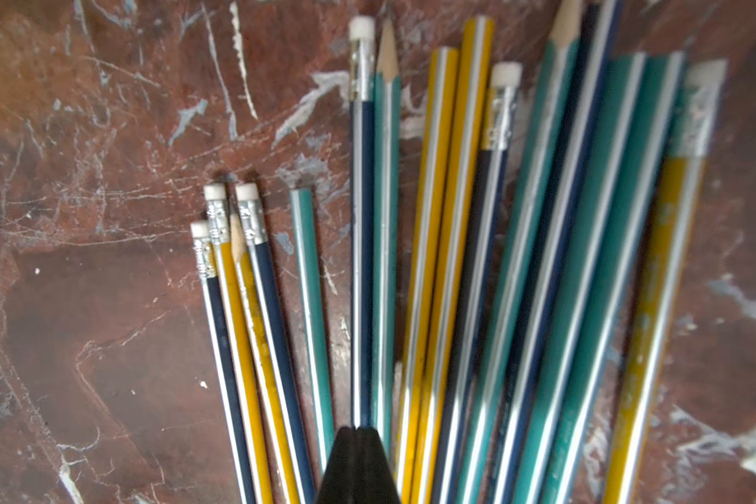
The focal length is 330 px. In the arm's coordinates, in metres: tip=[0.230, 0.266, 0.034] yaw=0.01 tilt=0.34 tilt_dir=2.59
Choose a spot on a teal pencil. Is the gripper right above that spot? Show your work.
Teal pencil: at (662, 71)
Where the gripper would land: (376, 388)
Gap right in the picture ≈ 0.064 m
Gap up in the picture ≈ 0.091 m
Picture right, in the arm's axes = (cos(yaw), sin(yaw)) = (cos(0.01), sin(0.01)) = (1.000, 0.010)
Picture up, in the arm's axes = (-sin(yaw), cos(yaw)) = (-0.010, 1.000)
Move = gap right * picture right + gap up * picture up = 0.064 * (1.000, 0.010) + 0.091 * (-0.010, 1.000) = (0.063, 0.092) m
New position = tip + move = (0.230, 0.266) + (0.063, 0.092) = (0.293, 0.358) m
Length of the move = sqrt(0.063^2 + 0.092^2) = 0.112 m
Lined up (within 0.02 m)? 0.112 >= 0.02, so no
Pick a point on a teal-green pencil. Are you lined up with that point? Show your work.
Teal-green pencil: at (302, 209)
Where the gripper would land: (376, 388)
Gap right in the picture ≈ -0.026 m
Gap up in the picture ≈ 0.057 m
Picture right, in the arm's axes = (cos(yaw), sin(yaw)) = (cos(0.01), sin(0.01)) = (1.000, 0.010)
Picture up, in the arm's axes = (-sin(yaw), cos(yaw)) = (-0.010, 1.000)
Move = gap right * picture right + gap up * picture up = -0.026 * (1.000, 0.010) + 0.057 * (-0.010, 1.000) = (-0.027, 0.057) m
New position = tip + move = (0.230, 0.266) + (-0.027, 0.057) = (0.203, 0.323) m
Length of the move = sqrt((-0.027)^2 + 0.057^2) = 0.063 m
Lined up (within 0.02 m)? 0.063 >= 0.02, so no
